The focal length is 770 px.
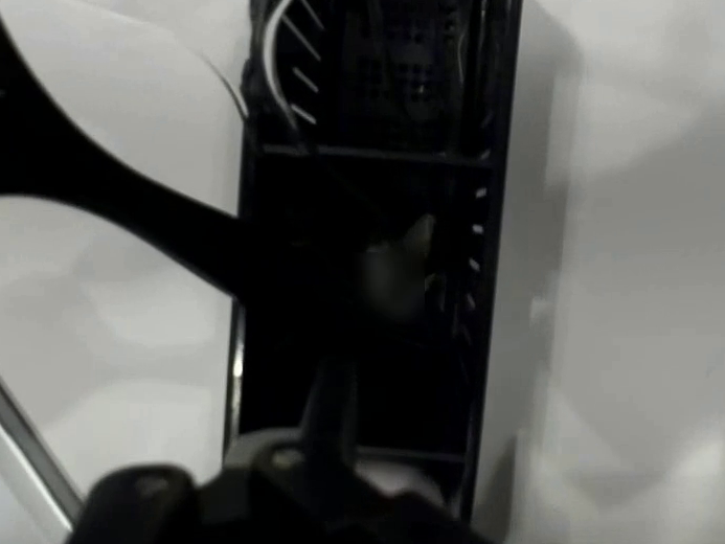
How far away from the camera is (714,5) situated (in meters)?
0.277

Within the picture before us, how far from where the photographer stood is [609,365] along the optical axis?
11.36 inches

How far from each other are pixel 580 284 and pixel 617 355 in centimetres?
3.1

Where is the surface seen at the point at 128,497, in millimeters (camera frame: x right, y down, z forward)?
(-31, 31, 105)

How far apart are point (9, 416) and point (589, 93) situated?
25.7 centimetres

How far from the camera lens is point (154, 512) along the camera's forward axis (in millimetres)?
102

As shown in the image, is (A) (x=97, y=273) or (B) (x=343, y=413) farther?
(A) (x=97, y=273)

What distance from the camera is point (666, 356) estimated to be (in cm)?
28.6

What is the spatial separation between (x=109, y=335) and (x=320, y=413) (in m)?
0.199

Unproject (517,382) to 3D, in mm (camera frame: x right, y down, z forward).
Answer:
(60, 43, 293)

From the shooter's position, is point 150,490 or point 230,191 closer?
point 150,490

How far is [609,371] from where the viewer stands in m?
0.289

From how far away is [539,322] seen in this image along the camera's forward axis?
290 millimetres

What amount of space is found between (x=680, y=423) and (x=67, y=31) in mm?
277

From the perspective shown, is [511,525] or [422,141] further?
[511,525]

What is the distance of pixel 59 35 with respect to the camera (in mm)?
302

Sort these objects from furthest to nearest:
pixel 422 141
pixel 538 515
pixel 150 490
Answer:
pixel 538 515 → pixel 422 141 → pixel 150 490

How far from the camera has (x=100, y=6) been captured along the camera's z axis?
0.300 meters

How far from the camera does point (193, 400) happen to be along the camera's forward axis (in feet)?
1.002

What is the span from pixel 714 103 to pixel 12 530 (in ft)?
1.043

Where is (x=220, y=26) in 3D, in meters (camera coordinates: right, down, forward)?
(-0.053, -0.092, 0.296)

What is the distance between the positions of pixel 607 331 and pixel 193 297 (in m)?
0.160

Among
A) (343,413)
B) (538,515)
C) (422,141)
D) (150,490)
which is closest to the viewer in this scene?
(150,490)
